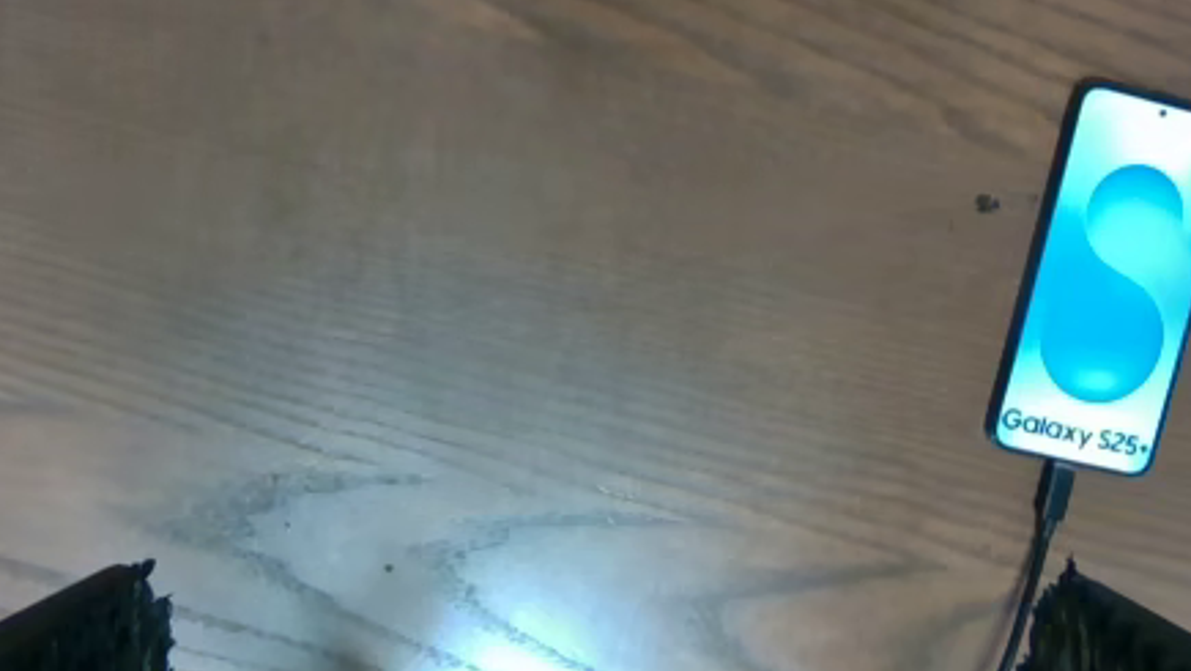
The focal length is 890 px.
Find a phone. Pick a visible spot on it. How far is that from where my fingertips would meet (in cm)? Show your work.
Where the fingertips would meet: pixel (595, 622), depth ≈ 9.5 cm
Phone: pixel (1140, 173), depth ≈ 37.2 cm
Forward = object depth − fingertip depth = 37.2 − 9.5 = 27.7 cm
Right of the fingertips ≈ 22.7 cm
Down from the fingertips ≈ -9.0 cm
Straight-line distance = √(forward² + right² + down²) = √(27.7² + 22.7² + (-9.0)²) = 36.9 cm
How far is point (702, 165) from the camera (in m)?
0.365
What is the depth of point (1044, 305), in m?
0.375
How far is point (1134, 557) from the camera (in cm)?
39.8
